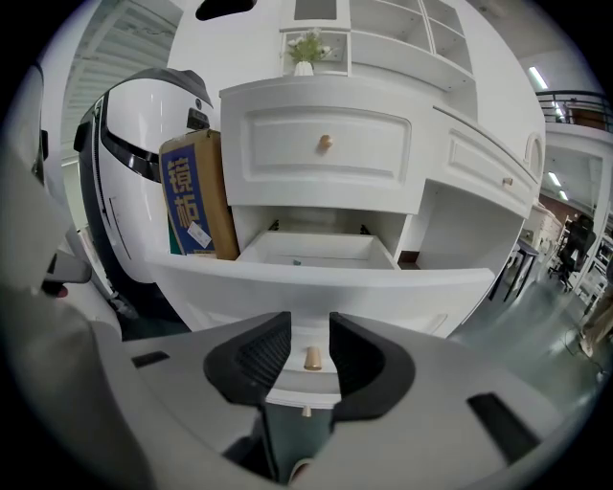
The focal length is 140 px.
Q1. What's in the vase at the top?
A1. White flowers with greenery.

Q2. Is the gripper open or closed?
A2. Open.

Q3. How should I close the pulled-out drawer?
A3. Push its front gently inward.

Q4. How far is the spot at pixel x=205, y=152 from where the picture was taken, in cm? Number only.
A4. 20.6

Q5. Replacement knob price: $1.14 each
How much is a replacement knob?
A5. A replacement knob costs $1.14.

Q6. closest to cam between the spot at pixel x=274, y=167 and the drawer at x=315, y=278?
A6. drawer at x=315, y=278

